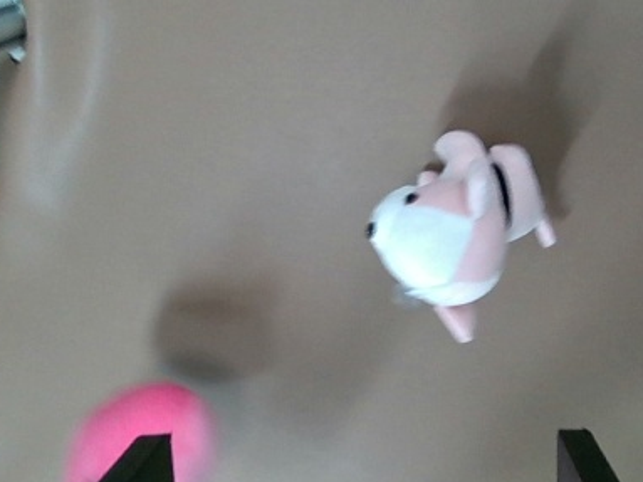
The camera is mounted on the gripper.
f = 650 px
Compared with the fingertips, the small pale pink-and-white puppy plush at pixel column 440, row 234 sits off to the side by 4 cm to the right.
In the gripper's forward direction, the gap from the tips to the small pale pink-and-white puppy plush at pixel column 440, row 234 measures 34 cm.
